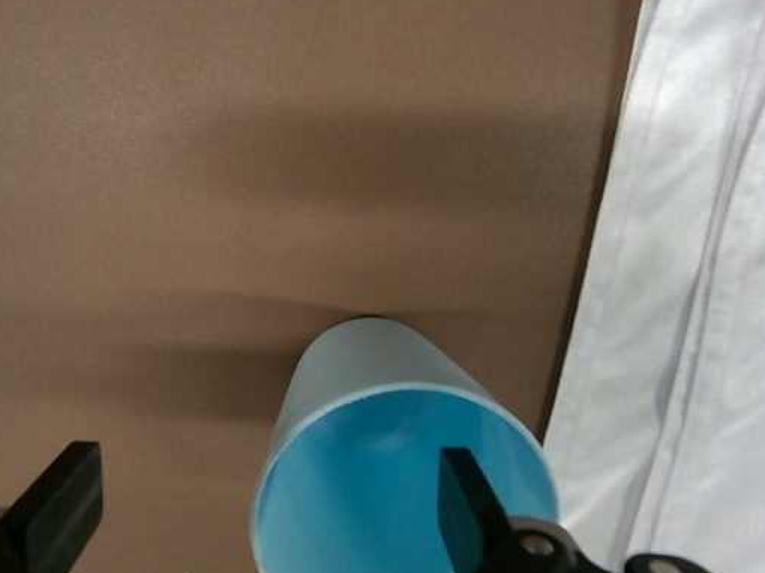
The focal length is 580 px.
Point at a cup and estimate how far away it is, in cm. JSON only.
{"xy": [344, 528], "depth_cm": 18.7}
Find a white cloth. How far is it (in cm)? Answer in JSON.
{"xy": [665, 438], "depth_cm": 22.5}
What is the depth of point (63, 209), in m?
0.21
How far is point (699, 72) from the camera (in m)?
0.20
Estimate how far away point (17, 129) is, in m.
0.20
